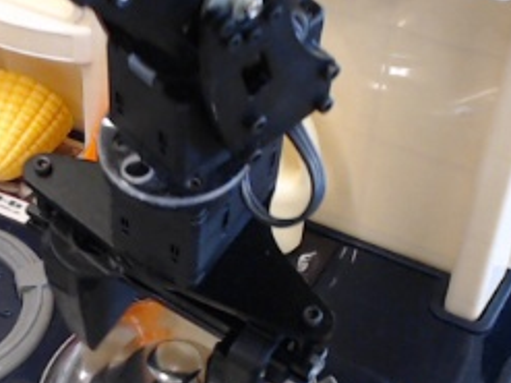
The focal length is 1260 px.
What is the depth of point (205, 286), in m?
0.35
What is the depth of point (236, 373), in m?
0.36
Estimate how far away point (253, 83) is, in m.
0.28
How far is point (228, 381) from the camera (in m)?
0.36
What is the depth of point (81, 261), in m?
0.37
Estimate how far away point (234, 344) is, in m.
0.36
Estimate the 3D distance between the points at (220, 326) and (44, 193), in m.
0.06
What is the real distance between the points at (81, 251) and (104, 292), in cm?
2.8
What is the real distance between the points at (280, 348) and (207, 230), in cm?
4.7
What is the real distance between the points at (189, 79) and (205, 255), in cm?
6.7
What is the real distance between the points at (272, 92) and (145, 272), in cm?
7.9
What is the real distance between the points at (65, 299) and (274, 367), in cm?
7.0
